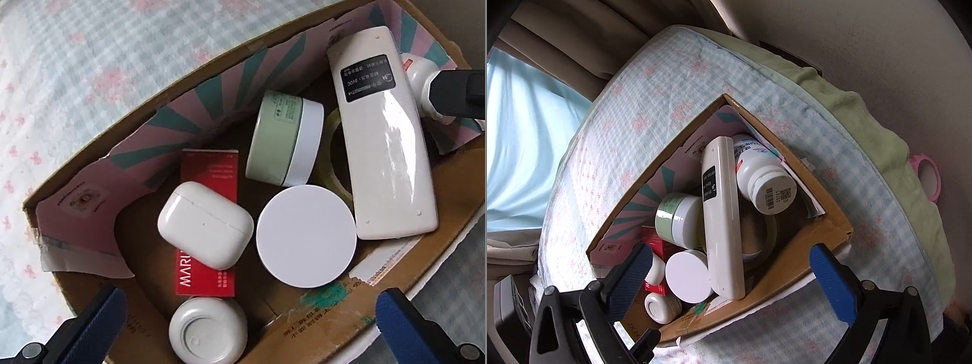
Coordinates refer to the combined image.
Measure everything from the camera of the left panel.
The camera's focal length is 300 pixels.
The width of the glossy white earbud case at pixel (205, 231) is 5.7 cm.
The glossy white earbud case at pixel (205, 231) lies at roughly 17.7 cm from the camera.
The round white lid at pixel (305, 237) measures 6.7 cm across.
Looking at the open brown cardboard box at pixel (353, 343) and the flat red carton at pixel (209, 276), the camera sits closer to the open brown cardboard box.
